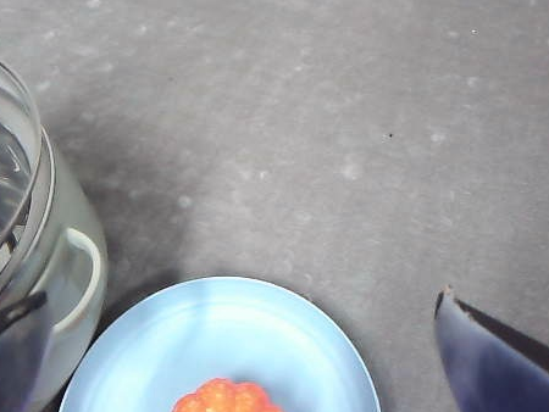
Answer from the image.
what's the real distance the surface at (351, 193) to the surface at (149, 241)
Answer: 17.2 cm or so.
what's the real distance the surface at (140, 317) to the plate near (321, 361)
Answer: 12.8 cm or so.
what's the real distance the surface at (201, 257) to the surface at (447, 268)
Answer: 18.7 cm or so.
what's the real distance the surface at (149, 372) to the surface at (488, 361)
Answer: 30.6 cm or so.
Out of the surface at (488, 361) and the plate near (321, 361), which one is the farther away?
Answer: That would be the plate near (321, 361).
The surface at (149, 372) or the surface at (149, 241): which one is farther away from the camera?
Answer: My answer is the surface at (149, 241).
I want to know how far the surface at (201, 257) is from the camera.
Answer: It's roughly 43.0 cm from the lens.
